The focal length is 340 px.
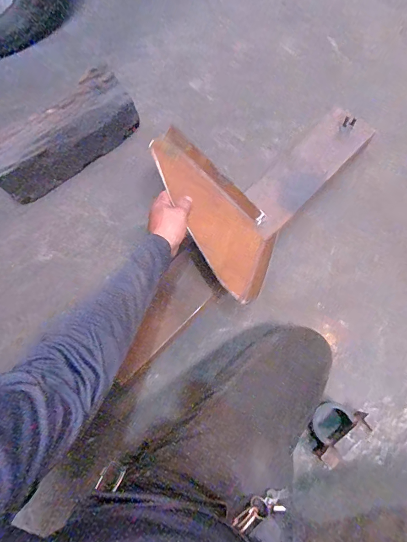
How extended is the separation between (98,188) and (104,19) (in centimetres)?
61.6

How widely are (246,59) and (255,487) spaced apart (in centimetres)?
116.2

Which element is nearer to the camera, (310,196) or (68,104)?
(310,196)

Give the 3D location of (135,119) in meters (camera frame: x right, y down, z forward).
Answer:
(-0.183, -0.415, 0.923)

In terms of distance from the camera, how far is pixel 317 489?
0.68m

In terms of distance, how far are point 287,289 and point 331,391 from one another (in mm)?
244

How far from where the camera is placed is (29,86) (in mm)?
1151

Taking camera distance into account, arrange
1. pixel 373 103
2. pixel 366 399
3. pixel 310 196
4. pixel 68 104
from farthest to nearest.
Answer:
pixel 373 103 > pixel 68 104 > pixel 310 196 > pixel 366 399

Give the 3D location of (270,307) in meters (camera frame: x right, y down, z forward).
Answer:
(0.162, 0.085, 0.811)

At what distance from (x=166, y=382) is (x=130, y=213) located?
0.43 metres

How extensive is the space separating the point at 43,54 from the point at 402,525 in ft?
5.17

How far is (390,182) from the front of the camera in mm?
883

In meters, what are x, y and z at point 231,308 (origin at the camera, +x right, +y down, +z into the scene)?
(0.068, 0.087, 0.811)

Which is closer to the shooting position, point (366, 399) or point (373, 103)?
point (366, 399)

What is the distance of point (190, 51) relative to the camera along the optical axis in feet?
3.58

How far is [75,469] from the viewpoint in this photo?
67.7cm

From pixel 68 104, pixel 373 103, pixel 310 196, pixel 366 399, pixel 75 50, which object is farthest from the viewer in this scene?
pixel 75 50

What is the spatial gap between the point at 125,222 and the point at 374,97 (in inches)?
33.35

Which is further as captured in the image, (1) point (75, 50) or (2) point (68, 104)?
(1) point (75, 50)

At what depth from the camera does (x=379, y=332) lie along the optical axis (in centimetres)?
76.6

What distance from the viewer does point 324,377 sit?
653 millimetres

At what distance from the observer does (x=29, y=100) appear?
1.17m

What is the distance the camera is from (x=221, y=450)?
1.699 feet
